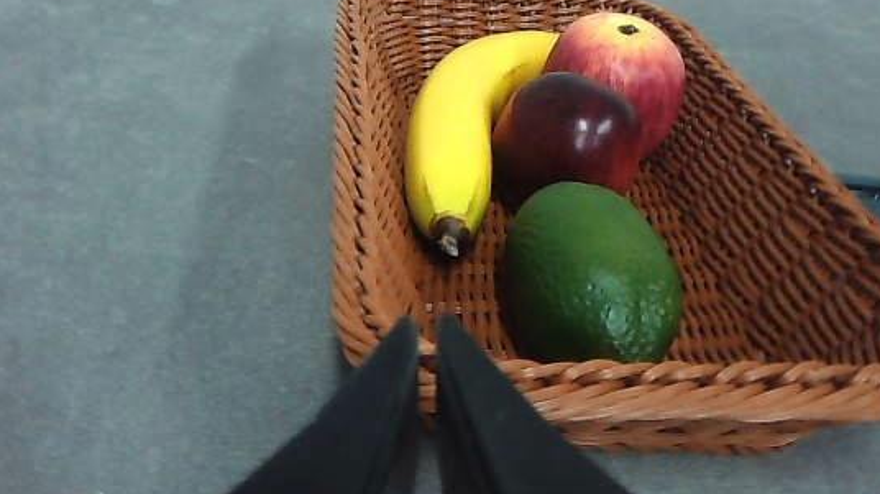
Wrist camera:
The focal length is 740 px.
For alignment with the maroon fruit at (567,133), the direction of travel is right.
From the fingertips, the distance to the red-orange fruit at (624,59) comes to 24 cm.
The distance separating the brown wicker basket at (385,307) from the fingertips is 9 cm.
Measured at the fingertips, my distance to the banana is 19 cm.
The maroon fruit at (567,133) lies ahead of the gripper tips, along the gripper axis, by 18 cm.
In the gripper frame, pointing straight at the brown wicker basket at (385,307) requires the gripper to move down.
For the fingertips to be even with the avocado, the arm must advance 11 cm.
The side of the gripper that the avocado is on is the right.
